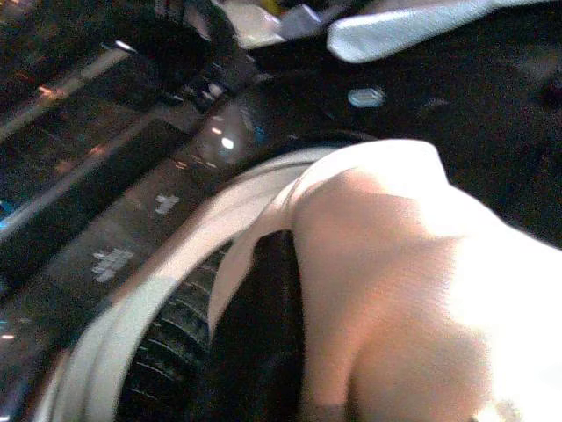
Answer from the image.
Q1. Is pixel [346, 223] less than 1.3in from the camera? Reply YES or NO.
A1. NO.

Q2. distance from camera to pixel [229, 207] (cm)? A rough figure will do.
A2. Roughly 44cm.

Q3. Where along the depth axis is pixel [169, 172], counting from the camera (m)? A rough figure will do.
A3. Roughly 0.39m.

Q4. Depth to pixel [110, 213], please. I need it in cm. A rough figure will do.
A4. Roughly 37cm.

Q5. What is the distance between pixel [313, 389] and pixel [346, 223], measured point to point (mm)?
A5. Roughly 34mm.

